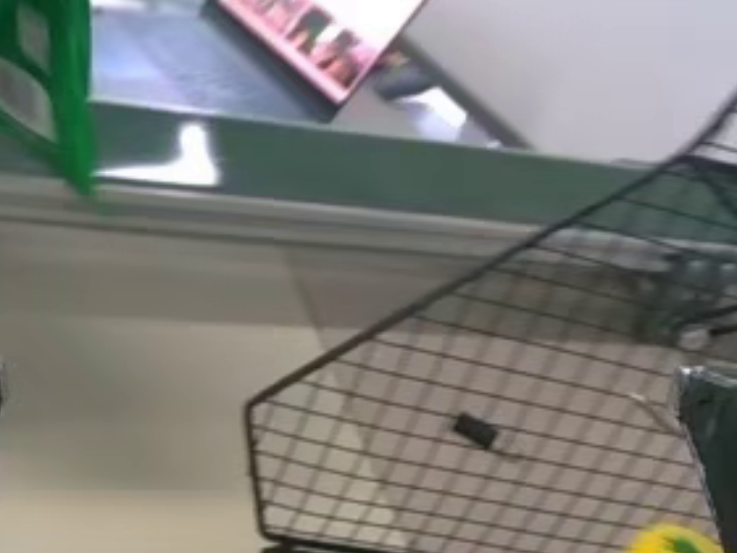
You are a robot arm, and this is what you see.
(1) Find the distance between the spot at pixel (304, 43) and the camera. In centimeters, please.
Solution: About 115.9 centimeters.
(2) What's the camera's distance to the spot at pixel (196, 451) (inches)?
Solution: About 17.4 inches.
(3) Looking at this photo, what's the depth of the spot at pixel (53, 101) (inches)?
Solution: About 13.8 inches.
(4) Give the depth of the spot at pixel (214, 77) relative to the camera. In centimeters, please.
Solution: About 113.4 centimeters.
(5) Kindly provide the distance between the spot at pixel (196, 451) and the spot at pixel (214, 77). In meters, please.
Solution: About 0.758 meters.
